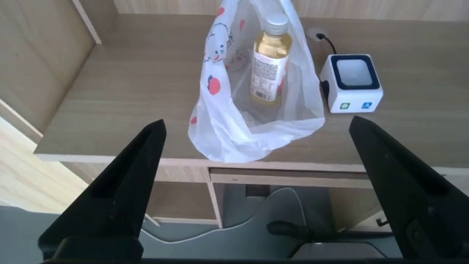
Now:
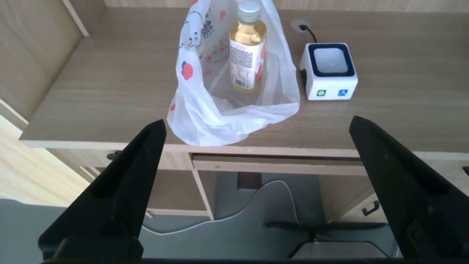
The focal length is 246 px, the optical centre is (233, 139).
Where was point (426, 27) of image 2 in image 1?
[446, 36]
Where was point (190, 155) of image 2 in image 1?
[209, 168]
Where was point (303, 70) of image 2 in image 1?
[325, 82]
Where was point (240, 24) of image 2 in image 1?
[266, 36]
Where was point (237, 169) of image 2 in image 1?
[254, 182]
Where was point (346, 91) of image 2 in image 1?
[370, 104]
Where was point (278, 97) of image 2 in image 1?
[300, 109]
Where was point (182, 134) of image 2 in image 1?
[205, 149]
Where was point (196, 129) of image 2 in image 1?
[221, 145]
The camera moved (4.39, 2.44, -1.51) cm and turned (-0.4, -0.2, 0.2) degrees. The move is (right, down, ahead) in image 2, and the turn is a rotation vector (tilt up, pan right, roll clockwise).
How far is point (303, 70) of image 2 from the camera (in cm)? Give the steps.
In image 1: (325, 82)
Lens distortion: small
Corrected for the turn = (325, 82) rotated by (0.4, 0.2, -0.2) degrees = (326, 80)
Disparity in x = 326 − 303 = 23 px
Pixels from centre = 326 − 233 = 93 px
Depth = (focal length × move right − pixels from centre × move ahead) / disparity = (246 × 4.39 − 93 × (-1.51)) / 23 = (1079.94 − (-140.43)) / 23 = 1220.37 / 23 = 53.1 cm
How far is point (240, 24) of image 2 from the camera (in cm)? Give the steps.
In image 1: (266, 36)
Lens distortion: small
Corrected for the turn = (266, 36) rotated by (0.4, 0.2, -0.2) degrees = (267, 34)
Disparity in x = 267 − 240 = 27 px
Pixels from centre = 267 − 233 = 34 px
Depth = (focal length × move right − pixels from centre × move ahead) / disparity = (246 × 4.39 − 34 × (-1.51)) / 27 = (1079.94 − (-51.34)) / 27 = 1131.28 / 27 = 41.9 cm
